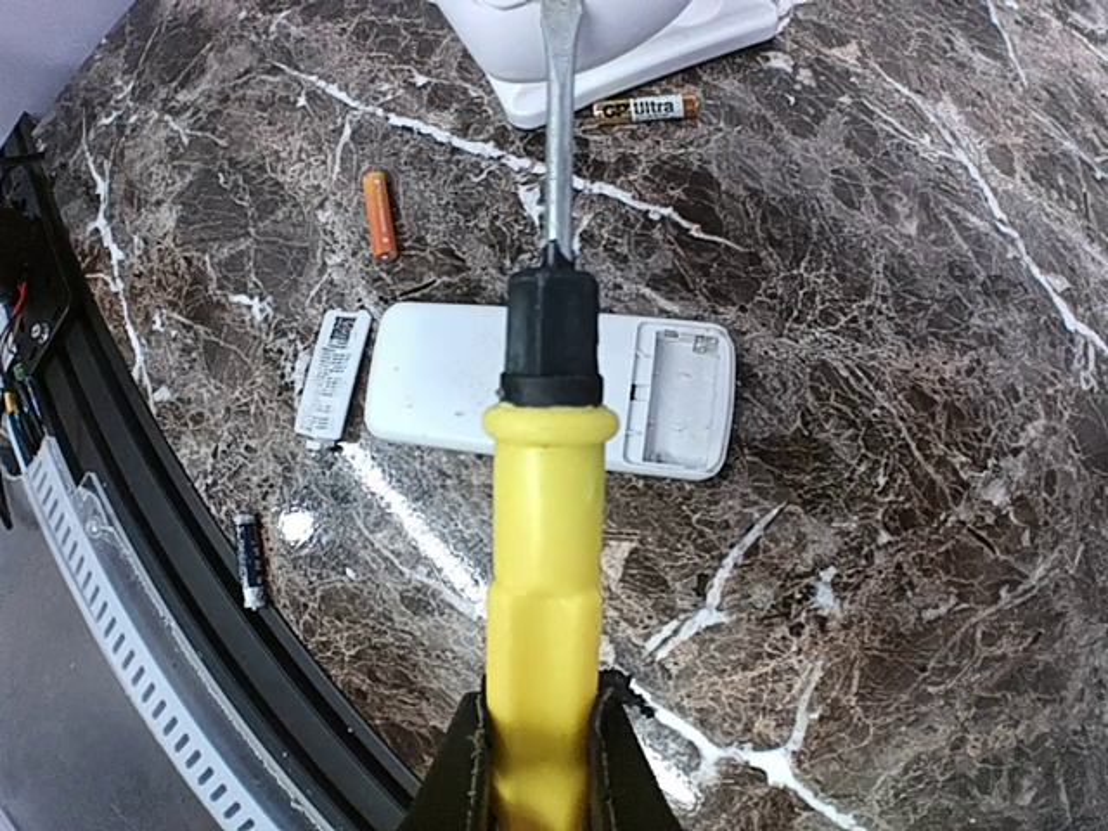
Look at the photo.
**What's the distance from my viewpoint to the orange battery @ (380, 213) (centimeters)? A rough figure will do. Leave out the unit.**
24

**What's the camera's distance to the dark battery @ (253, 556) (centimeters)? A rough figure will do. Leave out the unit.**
23

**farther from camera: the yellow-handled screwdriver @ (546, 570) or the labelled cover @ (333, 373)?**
labelled cover

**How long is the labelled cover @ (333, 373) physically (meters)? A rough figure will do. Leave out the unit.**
0.06

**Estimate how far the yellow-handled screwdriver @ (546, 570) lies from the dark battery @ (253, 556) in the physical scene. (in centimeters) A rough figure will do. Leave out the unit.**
21

